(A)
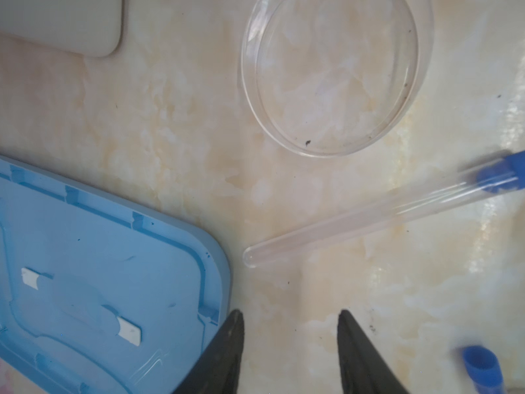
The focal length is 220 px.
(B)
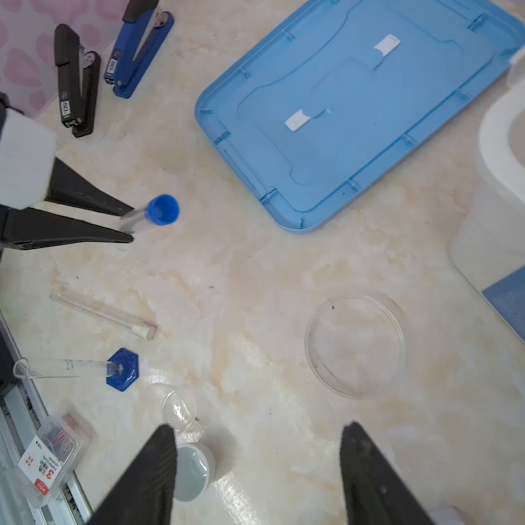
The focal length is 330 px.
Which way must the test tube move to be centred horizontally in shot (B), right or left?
right
